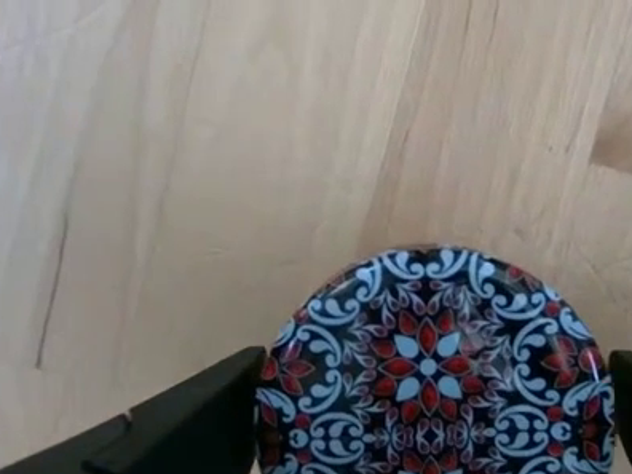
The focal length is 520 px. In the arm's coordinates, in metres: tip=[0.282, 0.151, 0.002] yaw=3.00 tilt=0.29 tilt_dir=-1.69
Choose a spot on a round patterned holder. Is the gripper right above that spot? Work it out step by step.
Round patterned holder: pixel (434, 407)
Where the gripper would land: (445, 375)
Offset right in the picture ≈ -0.004 m
Offset up in the picture ≈ 0.001 m
Picture right, in the arm's axes = (cos(yaw), sin(yaw)) = (cos(3.00), sin(3.00)) = (-0.990, 0.141)
Picture up, in the arm's axes = (-sin(yaw), cos(yaw)) = (-0.141, -0.990)
Move = offset right × picture right + offset up × picture up = -0.004 × (-0.990, 0.141) + 0.001 × (-0.141, -0.990) = (0.004, -0.002) m
New position = tip + move = (0.282, 0.151) + (0.004, -0.002) = (0.286, 0.149) m
Length of the move = √(0.004² + (-0.002)²) = 0.004 m
Lined up (within 0.02 m)? 0.004 < 0.02, so yes
